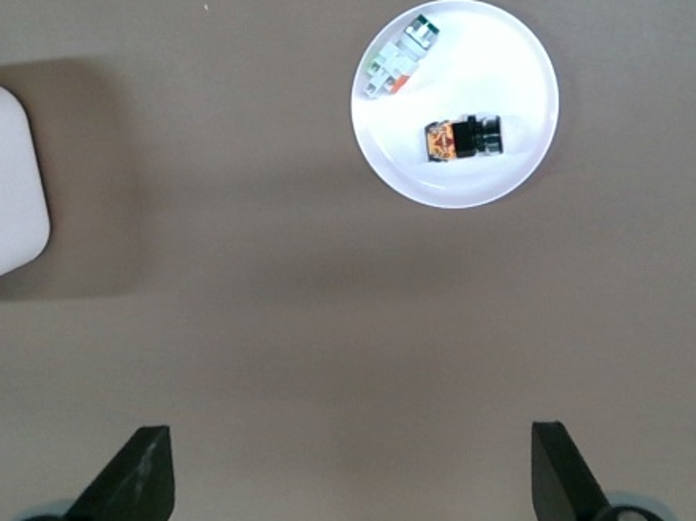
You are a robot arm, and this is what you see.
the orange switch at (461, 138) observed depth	54.0 centimetres
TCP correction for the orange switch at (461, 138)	right 7.6 centimetres; up 8.1 centimetres
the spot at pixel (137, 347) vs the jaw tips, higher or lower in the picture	higher
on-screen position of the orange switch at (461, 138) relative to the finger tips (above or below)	above
